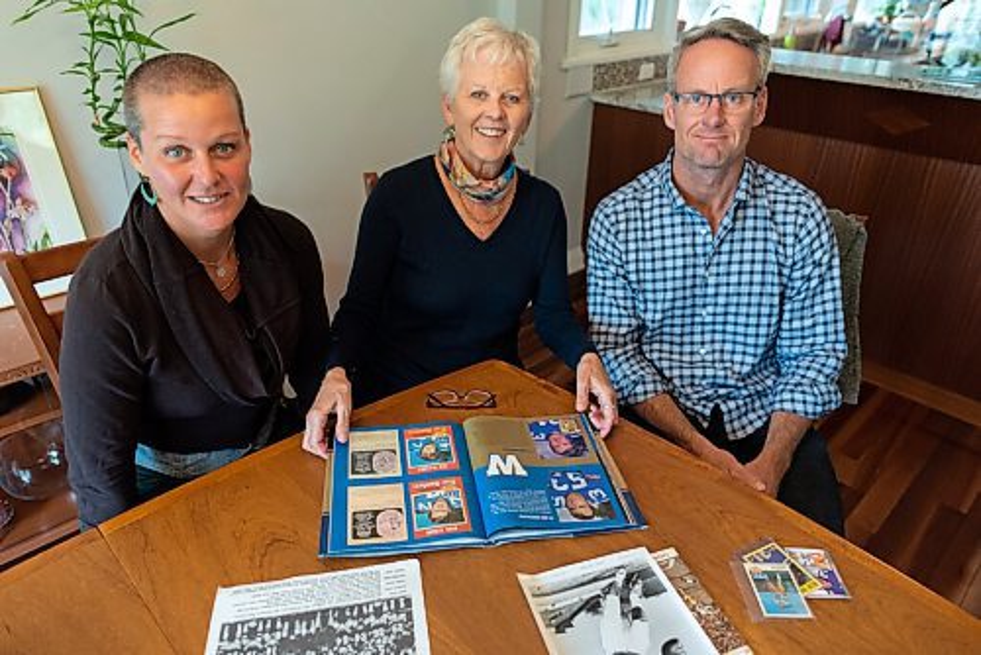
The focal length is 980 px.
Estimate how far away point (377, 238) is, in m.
1.818
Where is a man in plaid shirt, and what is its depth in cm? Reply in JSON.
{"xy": [722, 285], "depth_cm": 180.1}
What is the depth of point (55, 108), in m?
2.033
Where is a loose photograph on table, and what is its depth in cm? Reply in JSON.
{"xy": [775, 591], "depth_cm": 124.1}
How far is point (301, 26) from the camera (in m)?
2.358
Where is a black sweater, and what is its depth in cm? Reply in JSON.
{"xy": [191, 365], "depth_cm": 153.6}
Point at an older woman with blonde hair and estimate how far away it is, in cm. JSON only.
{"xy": [458, 250], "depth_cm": 182.8}
